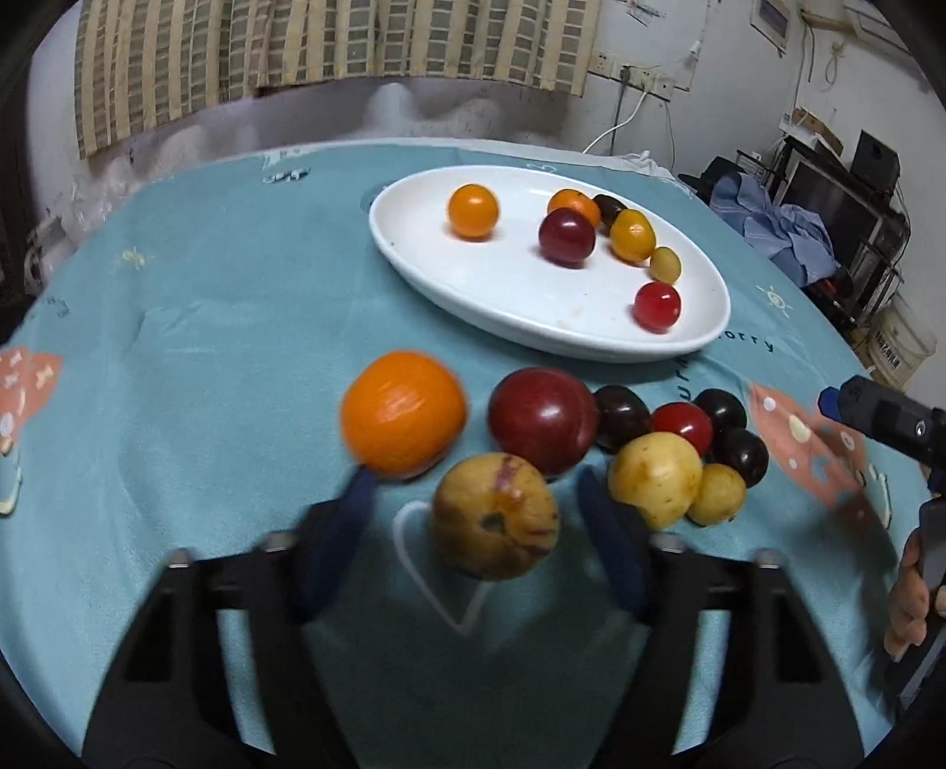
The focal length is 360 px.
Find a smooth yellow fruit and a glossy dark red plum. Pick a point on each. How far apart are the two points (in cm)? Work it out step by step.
Smooth yellow fruit: at (655, 478), depth ≈ 11.0 cm
Glossy dark red plum: at (543, 419), depth ≈ 11.6 cm
Gap across the image ≈ 4.5 cm
Depth gap = 11.6 - 11.0 = 0.6 cm
Total distance = sqrt(gap across the image^2 + depth gap^2) = sqrt(4.5^2 + 0.6^2) = 4.5 cm
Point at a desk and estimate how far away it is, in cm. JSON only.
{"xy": [207, 331], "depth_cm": 16.1}
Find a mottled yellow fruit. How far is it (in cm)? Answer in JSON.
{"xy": [494, 523], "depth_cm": 9.7}
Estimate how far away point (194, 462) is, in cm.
11.4
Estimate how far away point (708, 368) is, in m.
0.194
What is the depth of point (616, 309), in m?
0.212
